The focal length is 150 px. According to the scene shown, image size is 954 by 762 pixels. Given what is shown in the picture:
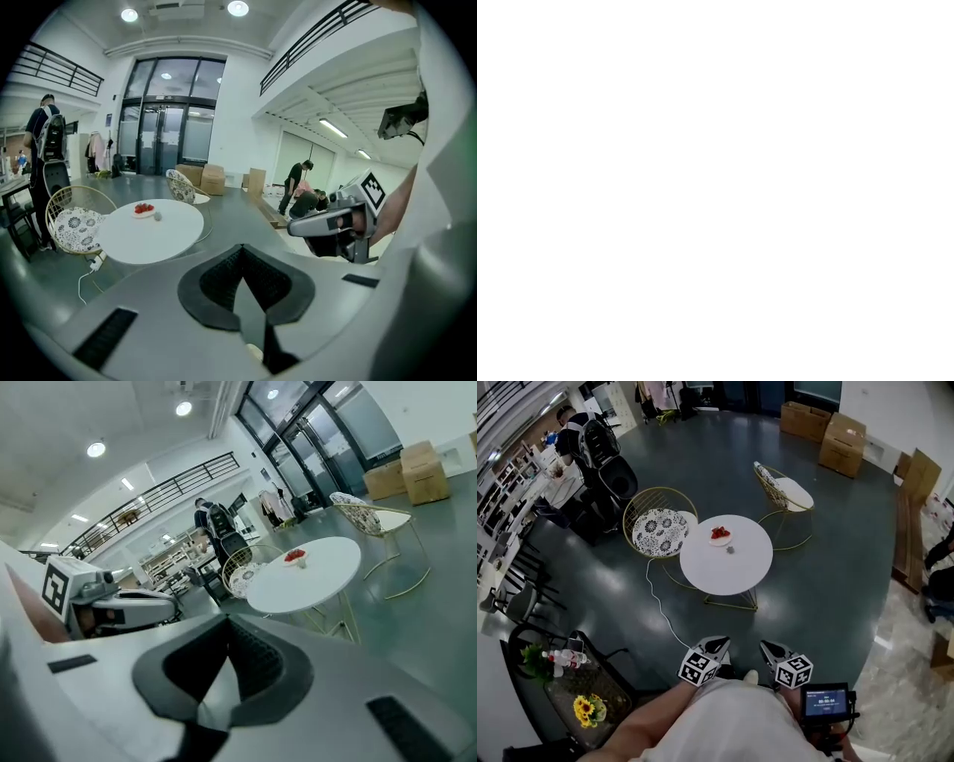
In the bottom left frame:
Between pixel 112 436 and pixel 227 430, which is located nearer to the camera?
pixel 112 436

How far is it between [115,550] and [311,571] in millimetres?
5534

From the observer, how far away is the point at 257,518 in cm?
526.8

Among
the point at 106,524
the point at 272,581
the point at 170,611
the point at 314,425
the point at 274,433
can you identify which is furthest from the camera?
the point at 106,524

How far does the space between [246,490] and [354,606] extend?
558.7 centimetres

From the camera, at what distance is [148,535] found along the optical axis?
4266 millimetres

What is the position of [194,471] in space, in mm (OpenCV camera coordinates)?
(-1559, -3514, 4401)

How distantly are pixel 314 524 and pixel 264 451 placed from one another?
3046 mm

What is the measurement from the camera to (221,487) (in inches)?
183.39

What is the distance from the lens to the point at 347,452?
7.398 ft

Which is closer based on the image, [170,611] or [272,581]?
[170,611]

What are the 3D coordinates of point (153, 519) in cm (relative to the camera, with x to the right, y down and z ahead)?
(-277.0, -163.5, 418.2)

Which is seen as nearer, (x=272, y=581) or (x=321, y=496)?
(x=272, y=581)

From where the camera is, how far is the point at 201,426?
12.960ft

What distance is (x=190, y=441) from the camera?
13.383ft

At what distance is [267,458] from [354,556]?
17.126 feet

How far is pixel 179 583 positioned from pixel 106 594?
14.650 feet

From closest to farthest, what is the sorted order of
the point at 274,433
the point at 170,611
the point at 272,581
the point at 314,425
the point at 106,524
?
the point at 170,611, the point at 272,581, the point at 314,425, the point at 274,433, the point at 106,524

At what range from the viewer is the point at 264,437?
3587 millimetres

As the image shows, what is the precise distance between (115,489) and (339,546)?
6.31m

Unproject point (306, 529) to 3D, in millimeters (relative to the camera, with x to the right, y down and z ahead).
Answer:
(1667, -967, 3334)

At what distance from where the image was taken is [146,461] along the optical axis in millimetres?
3734

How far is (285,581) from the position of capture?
22.76 inches
